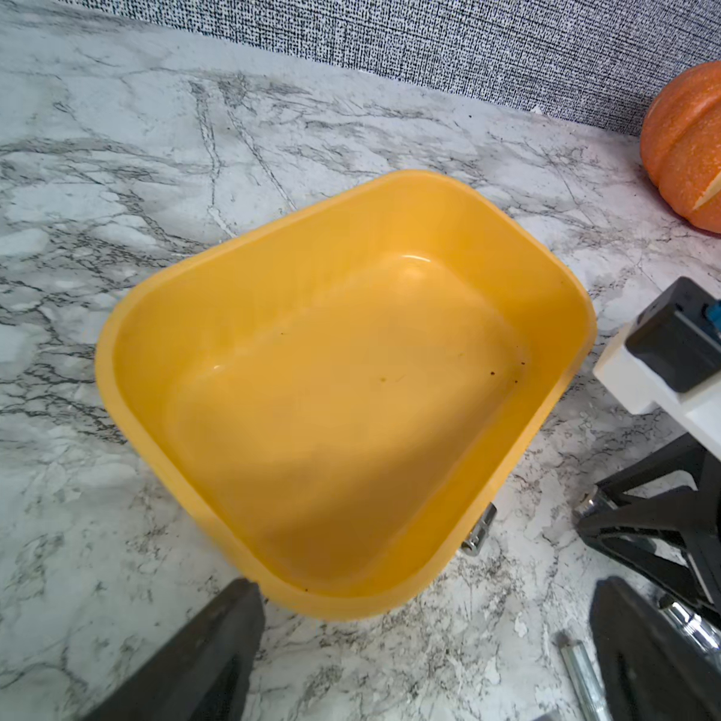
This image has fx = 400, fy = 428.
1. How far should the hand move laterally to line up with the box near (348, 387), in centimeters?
left: 4.0
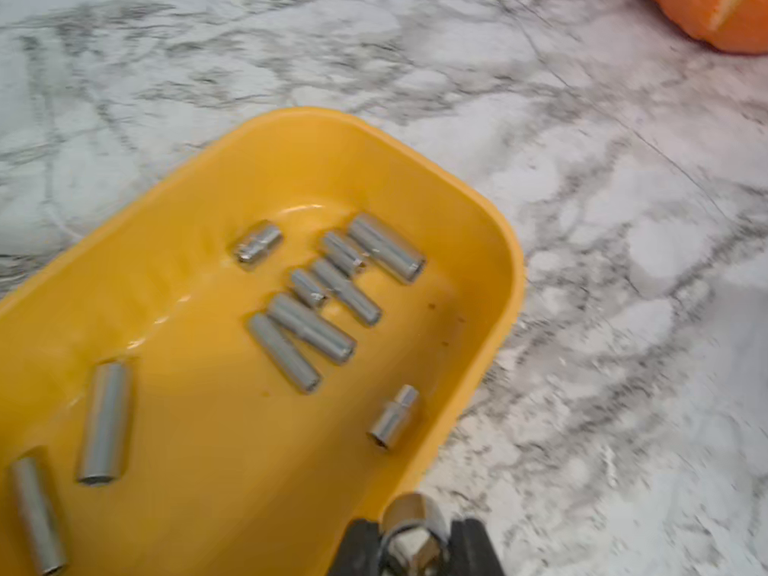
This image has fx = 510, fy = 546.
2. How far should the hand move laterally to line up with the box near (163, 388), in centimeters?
left: 11.1
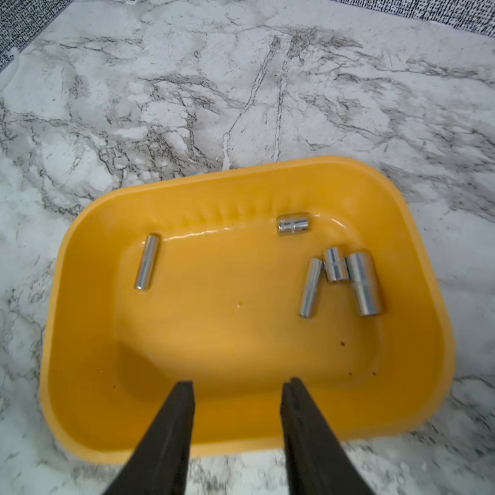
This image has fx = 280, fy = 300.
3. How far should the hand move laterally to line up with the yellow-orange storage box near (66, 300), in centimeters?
left: 12.0
